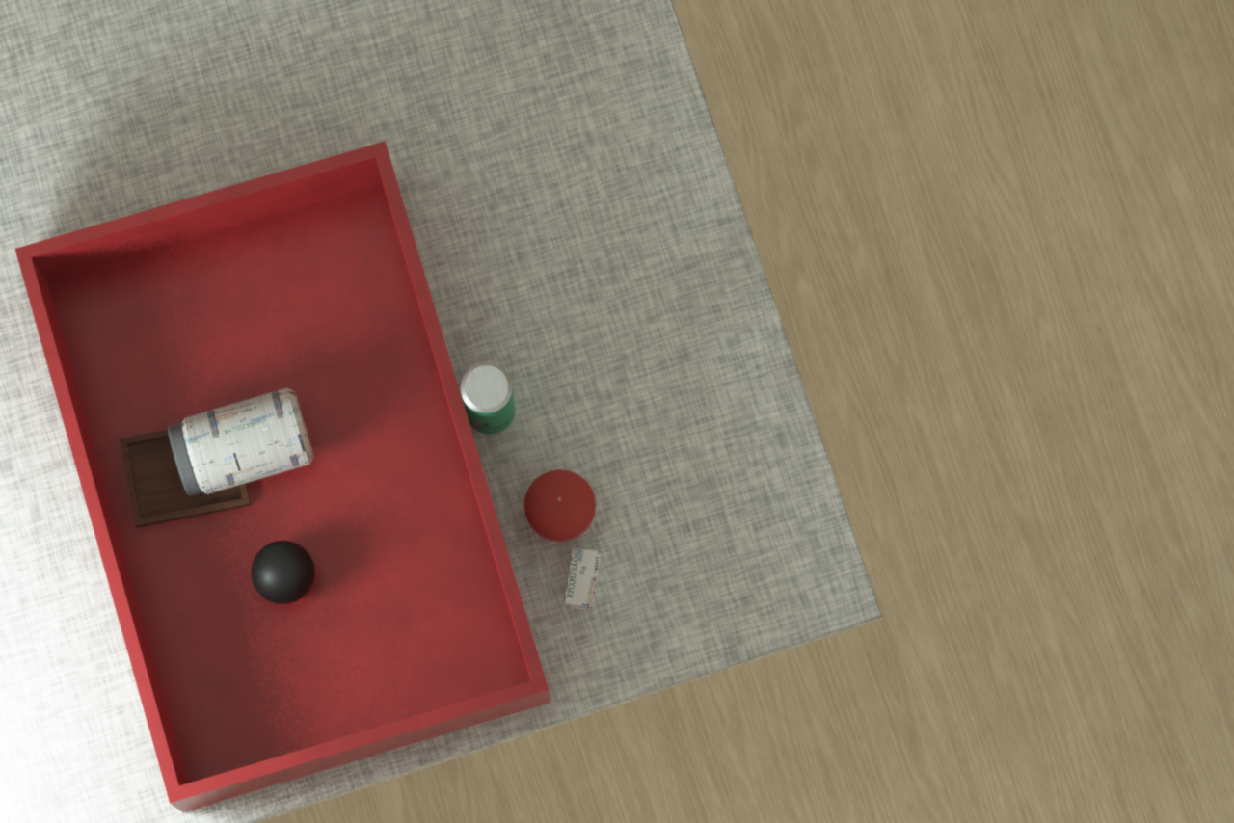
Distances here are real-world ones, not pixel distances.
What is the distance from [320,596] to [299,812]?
2.322 ft

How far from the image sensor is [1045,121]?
4887mm

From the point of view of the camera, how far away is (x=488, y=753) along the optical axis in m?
4.743

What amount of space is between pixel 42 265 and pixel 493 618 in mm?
600

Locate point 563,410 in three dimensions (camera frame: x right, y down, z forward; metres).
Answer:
(-0.057, -0.002, 4.129)

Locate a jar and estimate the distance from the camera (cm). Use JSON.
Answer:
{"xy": [241, 442], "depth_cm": 403.2}

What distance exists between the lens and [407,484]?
4.111 m

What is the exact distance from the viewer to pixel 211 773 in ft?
13.307

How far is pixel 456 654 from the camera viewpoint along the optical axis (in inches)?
160.58

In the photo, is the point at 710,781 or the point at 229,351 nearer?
the point at 229,351

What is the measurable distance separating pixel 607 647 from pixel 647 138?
1.810 feet

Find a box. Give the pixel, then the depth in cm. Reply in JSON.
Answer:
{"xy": [582, 578], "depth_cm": 407.2}

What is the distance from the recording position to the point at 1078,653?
15.635ft

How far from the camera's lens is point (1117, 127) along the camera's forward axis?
16.029 feet

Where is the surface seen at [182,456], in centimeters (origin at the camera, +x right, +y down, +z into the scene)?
(-45.0, 4.6, 403.3)

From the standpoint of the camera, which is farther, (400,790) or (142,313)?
(400,790)

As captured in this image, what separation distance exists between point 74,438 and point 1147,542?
57.14 inches

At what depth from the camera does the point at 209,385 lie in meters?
4.130
